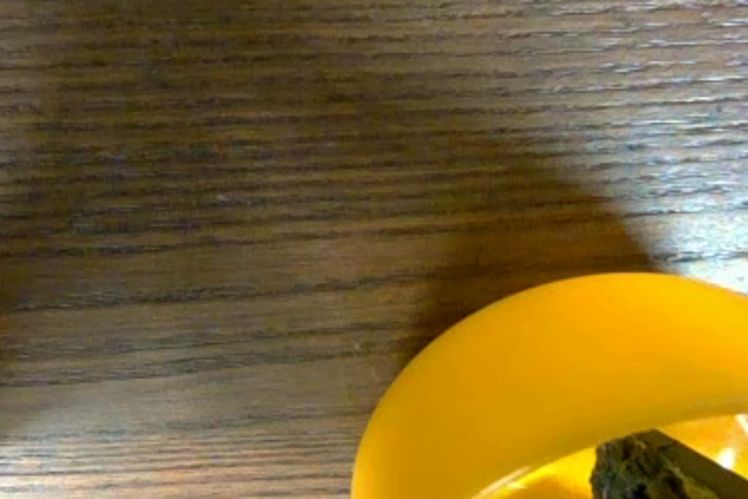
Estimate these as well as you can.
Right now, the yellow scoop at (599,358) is 4.4 cm from the gripper tips.
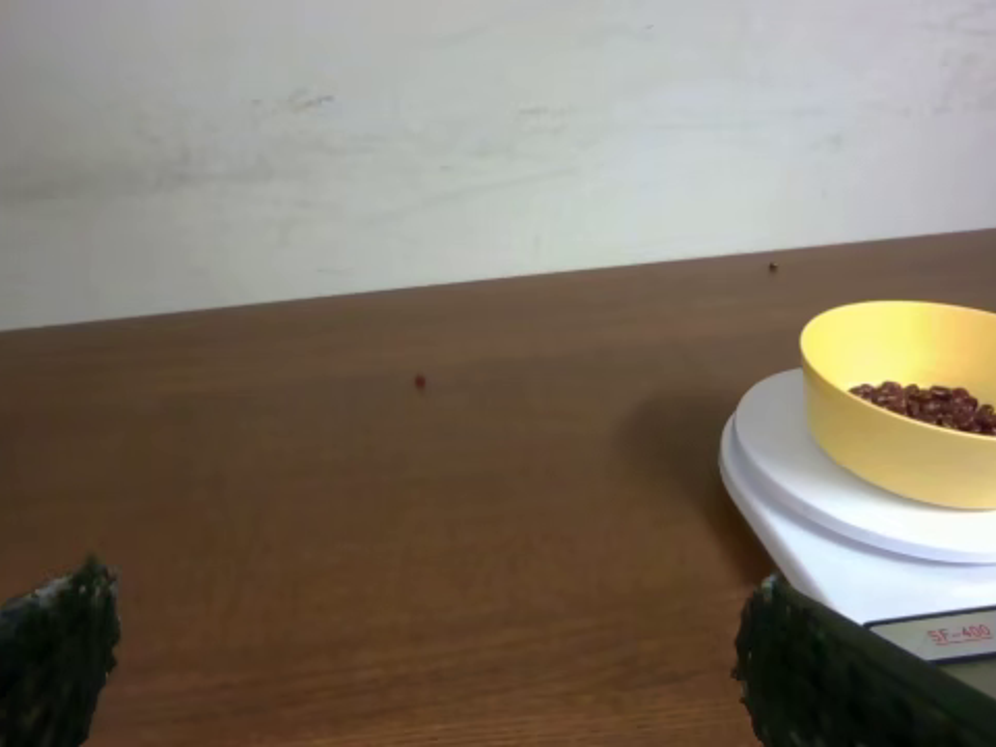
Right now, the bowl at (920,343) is 35.3 cm from the gripper tips.
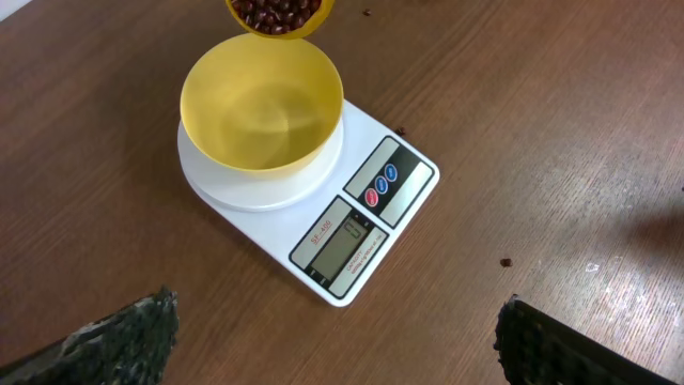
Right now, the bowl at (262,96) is 24.9 cm from the gripper tips.
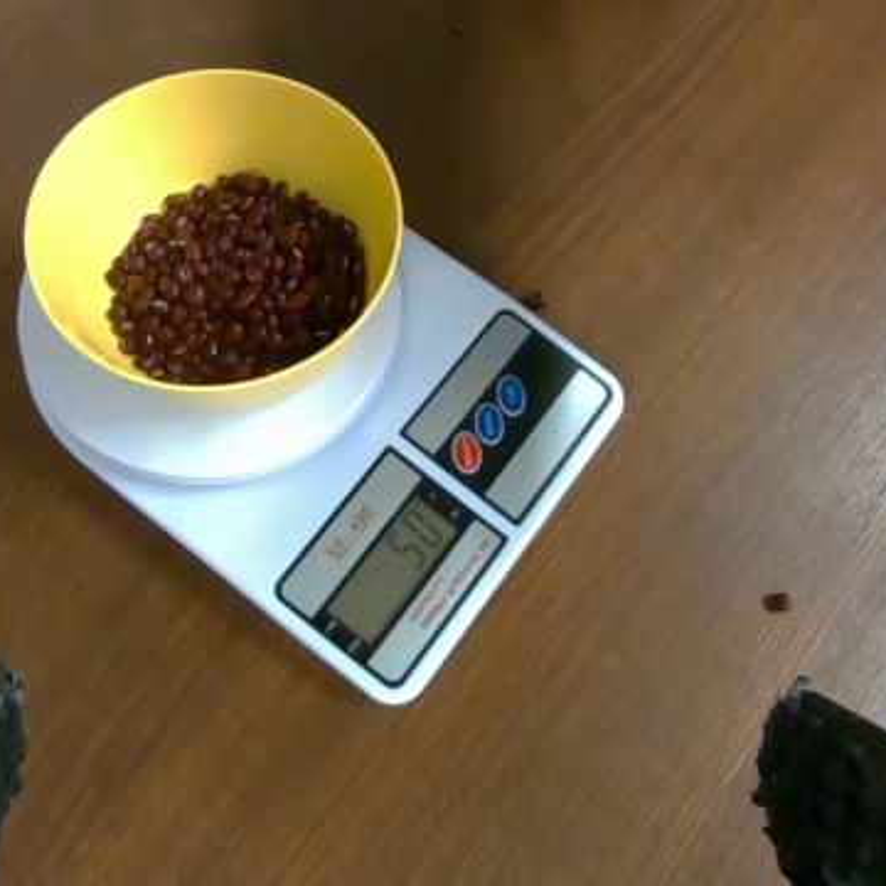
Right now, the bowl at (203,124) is 25.3 cm from the gripper tips.
